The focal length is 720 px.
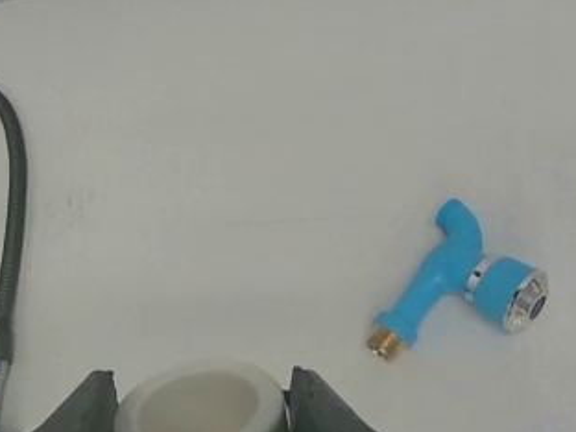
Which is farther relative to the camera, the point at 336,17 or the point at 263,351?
the point at 336,17

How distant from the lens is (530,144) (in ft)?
1.590

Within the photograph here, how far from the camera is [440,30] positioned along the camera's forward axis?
0.542 meters

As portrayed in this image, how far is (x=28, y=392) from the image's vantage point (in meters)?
0.494

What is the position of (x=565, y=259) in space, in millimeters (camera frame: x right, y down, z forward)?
(164, 27, 445)

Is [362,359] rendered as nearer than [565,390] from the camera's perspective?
No

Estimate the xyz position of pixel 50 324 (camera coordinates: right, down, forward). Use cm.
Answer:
(-17.6, 7.9, 51.5)

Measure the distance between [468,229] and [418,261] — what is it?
0.123 ft

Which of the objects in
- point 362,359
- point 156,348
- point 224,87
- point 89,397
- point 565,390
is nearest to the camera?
point 89,397

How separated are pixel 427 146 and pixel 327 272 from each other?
0.357 ft

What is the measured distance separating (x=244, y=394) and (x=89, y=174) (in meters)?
0.457

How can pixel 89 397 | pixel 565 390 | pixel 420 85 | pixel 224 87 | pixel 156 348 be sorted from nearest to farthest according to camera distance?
pixel 89 397 < pixel 565 390 < pixel 156 348 < pixel 420 85 < pixel 224 87

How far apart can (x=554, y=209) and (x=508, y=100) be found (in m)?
0.085

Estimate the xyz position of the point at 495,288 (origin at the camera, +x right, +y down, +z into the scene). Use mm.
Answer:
(115, 42, 413)

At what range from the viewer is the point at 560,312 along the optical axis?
16.98 inches

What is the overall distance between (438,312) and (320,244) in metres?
0.091

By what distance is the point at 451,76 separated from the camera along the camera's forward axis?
522mm

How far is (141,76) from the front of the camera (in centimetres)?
59.9

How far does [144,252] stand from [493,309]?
24.6cm

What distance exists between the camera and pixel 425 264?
445 millimetres

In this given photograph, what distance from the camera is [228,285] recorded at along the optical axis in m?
0.492

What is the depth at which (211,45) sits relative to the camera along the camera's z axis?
1.944 ft

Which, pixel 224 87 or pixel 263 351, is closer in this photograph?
pixel 263 351
